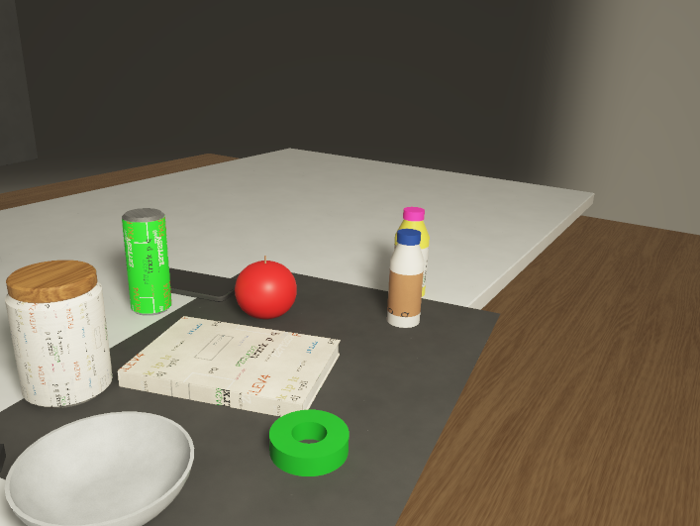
(1) From the camera's point of view, which is nearer: the phone at x=201, y=285 or the bowl at x=100, y=475?
Solution: the bowl
(2) Relative to the camera, is the spot at x=267, y=294 nearer than the spot at x=316, y=516? (Y/N)
Solution: N
(3) How far is the spot at x=247, y=274 from me, looking through this camera?
Solution: 776 mm
(4) From this vantage point, how far off is the spot at x=559, y=468?
Solution: 1978 mm
(5) Say the depth of the spot at x=105, y=384.
Solution: 625 mm
(6) So how far away from us is the spot at x=563, y=416 in this picture?
Solution: 2251 mm
(7) Can you tell how far the spot at x=123, y=425 is from the camera?
Solution: 532 mm
